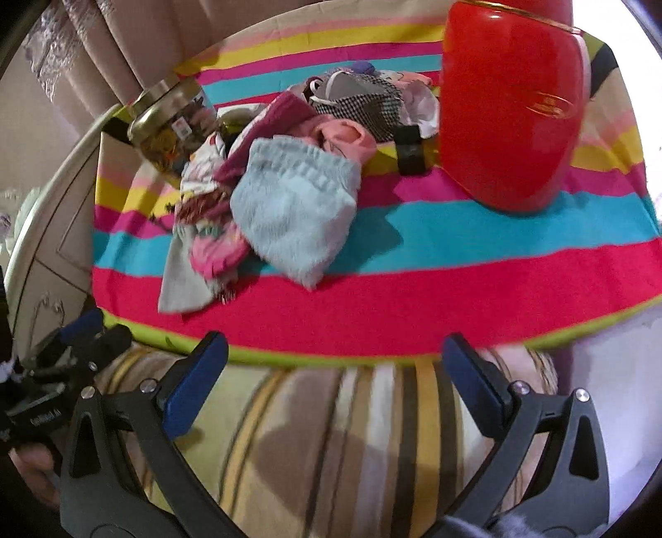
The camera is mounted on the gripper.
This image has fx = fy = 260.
the surface at (x=528, y=320)–the surface at (x=477, y=279) distance: 5.2 cm.
depth of the surface at (x=276, y=130): 20.2 cm.
more distant of the surface at (x=304, y=111) / the surface at (x=477, y=279): The surface at (x=304, y=111).
the surface at (x=185, y=191) depth from viewpoint: 25.9 cm.
